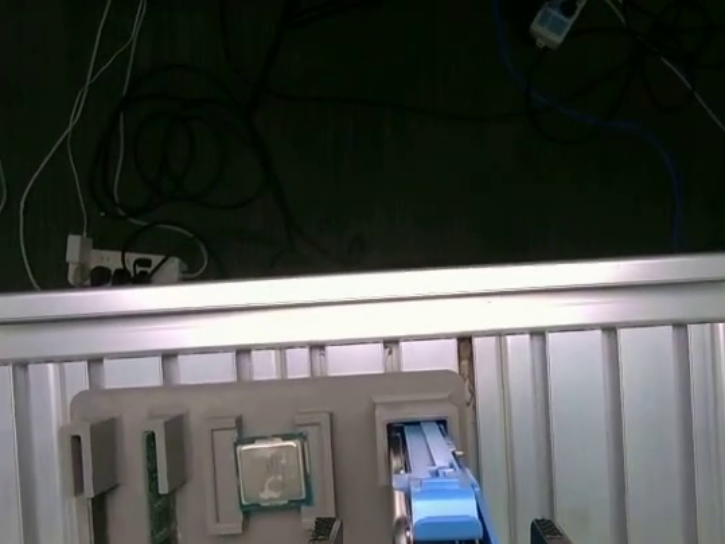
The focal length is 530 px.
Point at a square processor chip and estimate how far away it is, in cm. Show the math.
Location: (272, 471)
Edge pixels: (237, 475), (308, 468)
Apparent size = √((308 − 237)² + (475 − 468)²) = 71 px
True size ≈ 3.6 cm
Distance = focal length × true size / apparent size = 530 × 3.6 / 71 = 26.9 cm
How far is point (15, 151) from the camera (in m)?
1.110
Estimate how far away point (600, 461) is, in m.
0.292
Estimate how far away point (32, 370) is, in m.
0.283
